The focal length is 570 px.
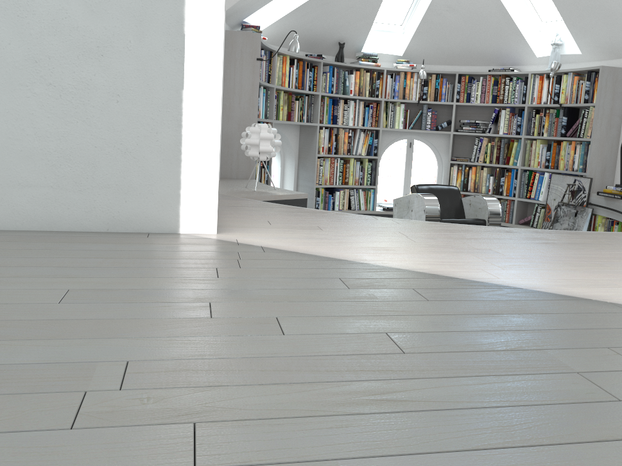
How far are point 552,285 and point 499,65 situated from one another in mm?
6068

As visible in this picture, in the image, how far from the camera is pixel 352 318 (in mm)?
1521

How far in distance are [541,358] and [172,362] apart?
826mm

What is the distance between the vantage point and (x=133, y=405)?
998mm

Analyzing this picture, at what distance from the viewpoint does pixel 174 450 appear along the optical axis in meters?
0.87

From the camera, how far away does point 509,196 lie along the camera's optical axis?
716 centimetres

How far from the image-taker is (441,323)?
1520 millimetres

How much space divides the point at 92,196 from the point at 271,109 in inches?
159

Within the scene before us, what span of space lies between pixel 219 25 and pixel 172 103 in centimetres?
39

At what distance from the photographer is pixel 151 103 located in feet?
7.98

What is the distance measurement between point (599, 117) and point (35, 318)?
20.3ft

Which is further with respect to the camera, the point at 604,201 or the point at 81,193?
the point at 604,201

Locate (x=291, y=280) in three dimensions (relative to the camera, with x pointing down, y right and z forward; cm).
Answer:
(16, -6, 186)

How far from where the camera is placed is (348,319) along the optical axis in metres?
1.51

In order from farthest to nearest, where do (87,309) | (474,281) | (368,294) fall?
(474,281), (368,294), (87,309)

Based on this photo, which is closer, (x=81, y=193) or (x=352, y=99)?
(x=81, y=193)

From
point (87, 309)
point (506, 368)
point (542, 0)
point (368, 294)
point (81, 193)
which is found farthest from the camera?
point (542, 0)

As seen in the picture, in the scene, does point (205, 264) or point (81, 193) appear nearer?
point (205, 264)

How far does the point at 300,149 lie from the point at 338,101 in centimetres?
78

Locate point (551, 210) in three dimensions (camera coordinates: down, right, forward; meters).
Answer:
(-0.27, 2.81, 6.61)

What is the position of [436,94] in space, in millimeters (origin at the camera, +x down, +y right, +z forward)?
(-1821, 1640, 7381)

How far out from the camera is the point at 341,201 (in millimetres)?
7458

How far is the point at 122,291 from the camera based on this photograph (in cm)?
165
